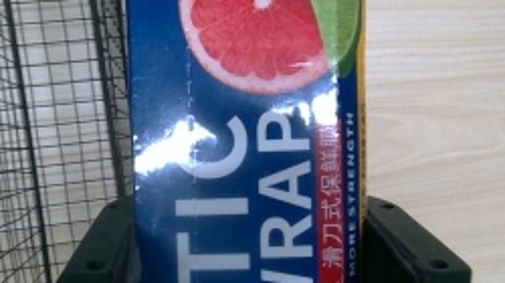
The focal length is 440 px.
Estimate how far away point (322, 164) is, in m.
0.081
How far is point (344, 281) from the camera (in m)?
0.083
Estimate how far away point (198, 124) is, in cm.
8.2
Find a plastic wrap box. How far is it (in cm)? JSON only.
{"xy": [247, 160], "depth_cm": 8.2}
